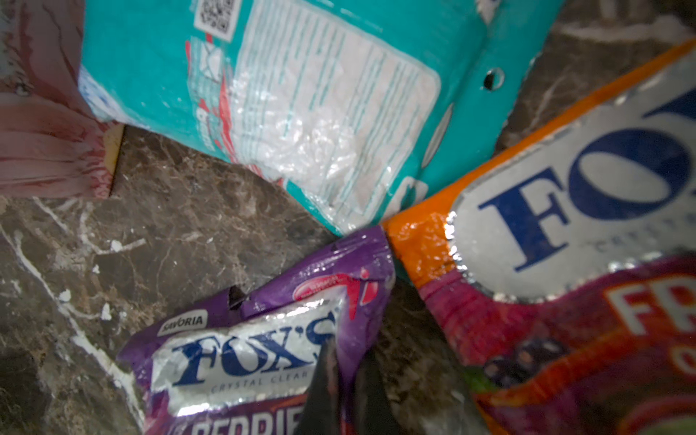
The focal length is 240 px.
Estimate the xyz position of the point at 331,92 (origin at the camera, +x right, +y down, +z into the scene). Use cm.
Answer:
(-0.4, -3.3, 7.0)

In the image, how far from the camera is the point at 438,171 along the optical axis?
0.275ft

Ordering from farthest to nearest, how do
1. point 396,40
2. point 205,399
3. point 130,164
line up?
point 130,164 → point 205,399 → point 396,40

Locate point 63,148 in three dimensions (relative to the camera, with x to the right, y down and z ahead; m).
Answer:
(-0.134, -0.030, 0.115)

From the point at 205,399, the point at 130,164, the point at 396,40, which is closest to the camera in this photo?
the point at 396,40

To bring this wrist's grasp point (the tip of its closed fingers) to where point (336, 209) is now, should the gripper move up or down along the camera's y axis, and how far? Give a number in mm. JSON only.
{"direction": "up", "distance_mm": 53}

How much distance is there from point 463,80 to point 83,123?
0.170 metres

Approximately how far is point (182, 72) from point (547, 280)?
11.9 centimetres

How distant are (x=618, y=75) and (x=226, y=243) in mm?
163

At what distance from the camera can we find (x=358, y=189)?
8.2 centimetres

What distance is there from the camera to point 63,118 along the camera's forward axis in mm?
111

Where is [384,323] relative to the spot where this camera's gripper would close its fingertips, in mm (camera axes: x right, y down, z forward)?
(15, -9, 5)

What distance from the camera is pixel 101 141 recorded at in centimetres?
12.8

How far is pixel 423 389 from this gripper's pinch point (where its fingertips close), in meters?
0.033

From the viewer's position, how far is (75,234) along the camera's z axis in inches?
6.02

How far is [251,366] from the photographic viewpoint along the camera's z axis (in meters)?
0.095

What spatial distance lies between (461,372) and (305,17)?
0.122 meters

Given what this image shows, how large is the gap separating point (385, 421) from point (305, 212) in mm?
74

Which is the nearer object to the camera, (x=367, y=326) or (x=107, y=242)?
(x=367, y=326)

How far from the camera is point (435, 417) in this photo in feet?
0.312

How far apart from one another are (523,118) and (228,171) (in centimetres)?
12.5

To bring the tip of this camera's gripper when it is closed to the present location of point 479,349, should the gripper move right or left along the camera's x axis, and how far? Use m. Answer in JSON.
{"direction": "right", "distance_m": 0.040}

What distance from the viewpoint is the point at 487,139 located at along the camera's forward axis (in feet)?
0.255

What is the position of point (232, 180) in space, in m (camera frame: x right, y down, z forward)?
(-0.056, -0.016, 0.119)

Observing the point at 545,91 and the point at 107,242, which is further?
the point at 107,242

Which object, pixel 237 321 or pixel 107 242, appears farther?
pixel 107 242

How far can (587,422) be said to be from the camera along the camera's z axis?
0.062 m
